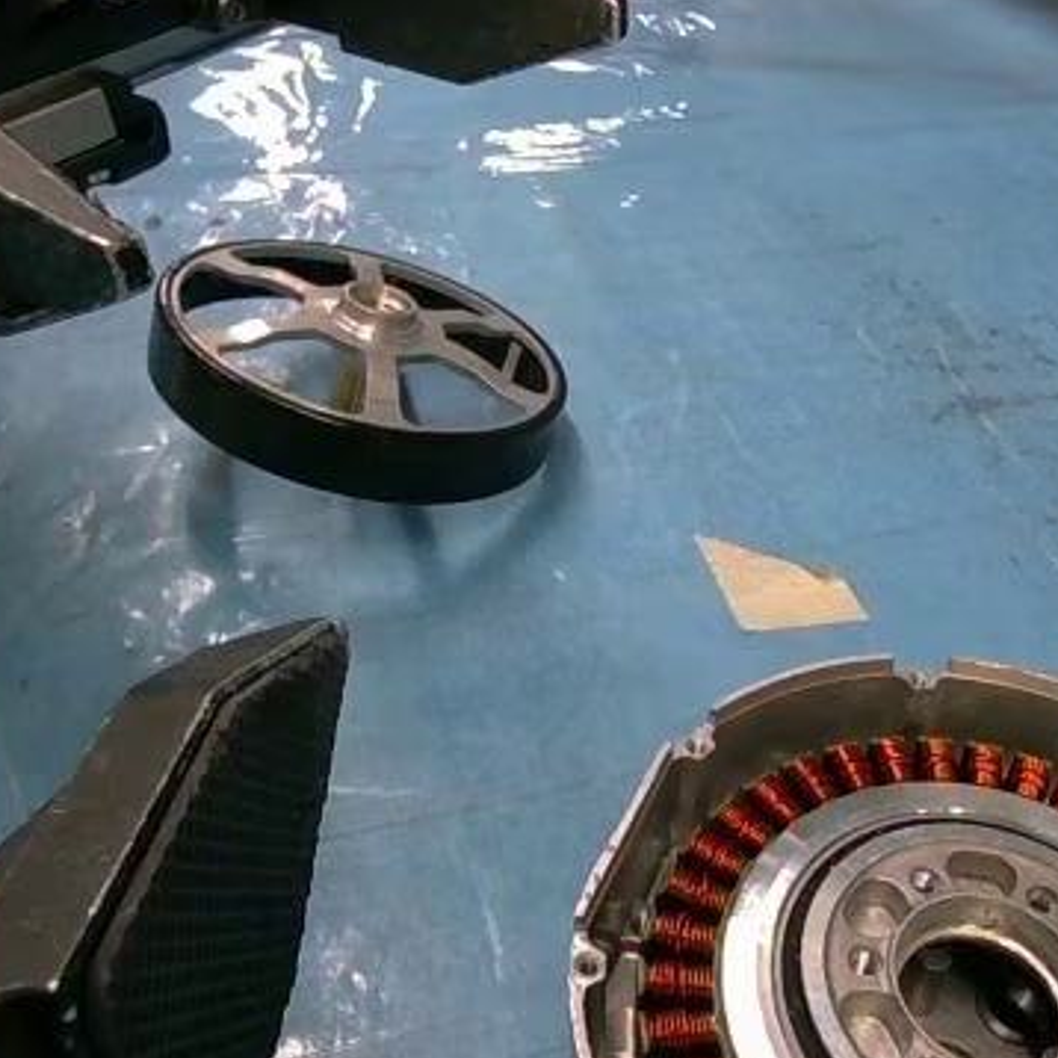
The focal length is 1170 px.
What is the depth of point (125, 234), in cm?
10.5
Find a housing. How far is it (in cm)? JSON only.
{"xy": [947, 985], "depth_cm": 14.1}
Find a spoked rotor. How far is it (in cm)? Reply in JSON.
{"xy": [362, 367], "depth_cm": 22.7}
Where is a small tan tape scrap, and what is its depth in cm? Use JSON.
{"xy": [775, 583], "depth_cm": 22.6}
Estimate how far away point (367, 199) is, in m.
0.349
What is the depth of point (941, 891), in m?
0.140
